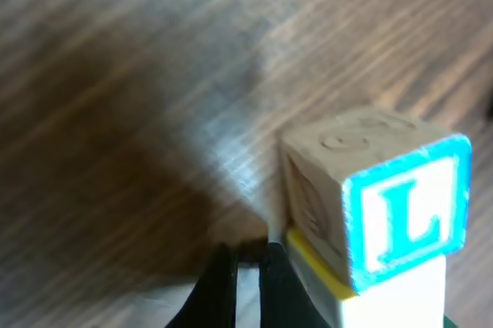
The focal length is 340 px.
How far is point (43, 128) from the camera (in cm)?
6.9
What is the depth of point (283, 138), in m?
0.09
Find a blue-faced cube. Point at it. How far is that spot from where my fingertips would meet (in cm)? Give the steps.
Where the fingertips would meet: pixel (238, 261), depth: about 9.5 cm
Blue-faced cube: pixel (378, 166), depth: about 6.2 cm
Ahead = object depth - fingertip depth = 6.2 - 9.5 = -3.3 cm
Right of the fingertips: about 2.6 cm
Down from the fingertips: about -2.9 cm
Distance = sqrt(ahead^2 + right^2 + down^2) = sqrt((-3.3)^2 + 2.6^2 + (-2.9)^2) = 5.1 cm
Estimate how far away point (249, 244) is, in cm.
9.6
